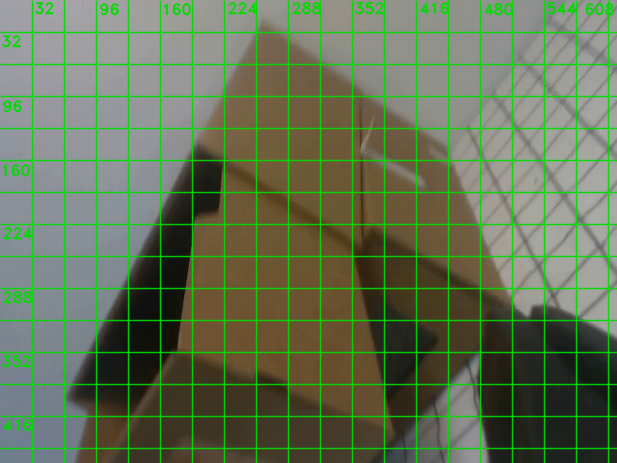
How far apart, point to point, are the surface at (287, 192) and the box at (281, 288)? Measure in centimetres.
about 10.8 centimeters
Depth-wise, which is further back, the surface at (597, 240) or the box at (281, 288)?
the surface at (597, 240)
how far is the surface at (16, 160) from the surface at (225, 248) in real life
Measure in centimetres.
about 47.1 centimeters
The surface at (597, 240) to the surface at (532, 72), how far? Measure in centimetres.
about 30.0 centimeters
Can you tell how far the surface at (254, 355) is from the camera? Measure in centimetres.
about 29.0 centimeters
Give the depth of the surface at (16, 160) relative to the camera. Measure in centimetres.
about 69.9 centimeters
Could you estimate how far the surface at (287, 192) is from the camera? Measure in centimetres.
about 43.2 centimeters
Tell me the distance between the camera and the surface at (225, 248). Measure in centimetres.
about 34.3 centimeters
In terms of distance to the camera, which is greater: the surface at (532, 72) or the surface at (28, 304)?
the surface at (28, 304)
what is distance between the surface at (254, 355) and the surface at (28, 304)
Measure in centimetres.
about 58.5 centimeters
